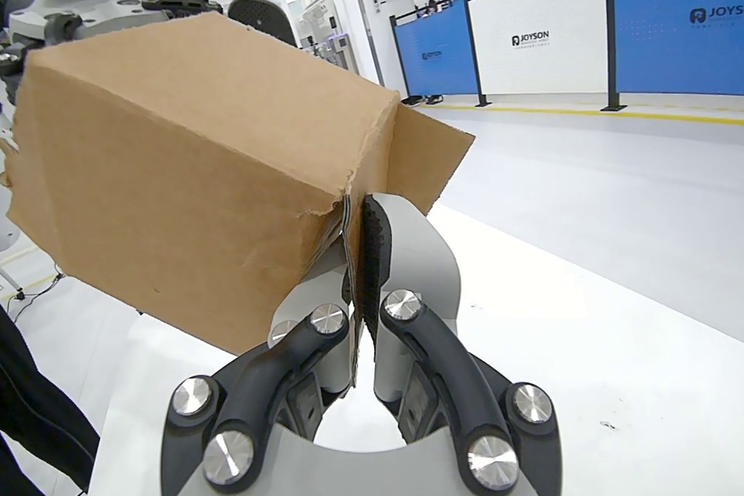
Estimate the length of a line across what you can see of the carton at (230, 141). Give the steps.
Actual size ~ 10.6 cm
Edges: (149, 313), (278, 41)
Size in the image = sqrt((278 - 149)**2 + (313 - 41)**2) = 301 px
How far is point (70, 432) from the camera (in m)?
0.813
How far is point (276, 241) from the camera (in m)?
0.096
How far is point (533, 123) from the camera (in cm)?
306.2
